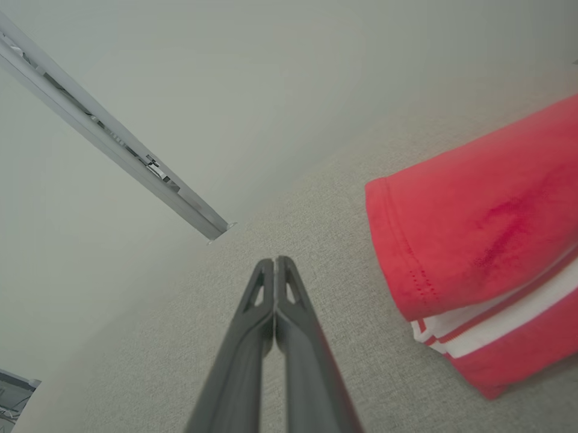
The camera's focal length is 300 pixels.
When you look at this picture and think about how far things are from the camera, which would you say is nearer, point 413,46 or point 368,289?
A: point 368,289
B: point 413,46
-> A
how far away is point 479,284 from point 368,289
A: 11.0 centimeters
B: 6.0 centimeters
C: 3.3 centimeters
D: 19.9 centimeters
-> A
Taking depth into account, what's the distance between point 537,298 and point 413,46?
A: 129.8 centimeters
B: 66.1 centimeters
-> B
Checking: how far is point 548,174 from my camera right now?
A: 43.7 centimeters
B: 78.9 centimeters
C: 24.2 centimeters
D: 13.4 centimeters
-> D
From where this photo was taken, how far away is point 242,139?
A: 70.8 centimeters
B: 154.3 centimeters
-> A
